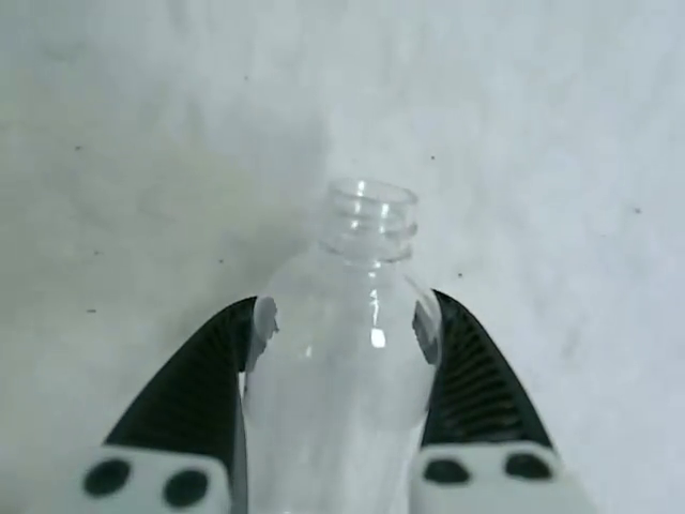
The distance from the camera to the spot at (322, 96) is 13.4 cm.
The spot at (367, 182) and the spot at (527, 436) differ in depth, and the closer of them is the spot at (527, 436).
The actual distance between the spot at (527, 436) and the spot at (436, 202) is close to 7.4 cm.
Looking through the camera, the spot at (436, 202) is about 14.2 cm away.
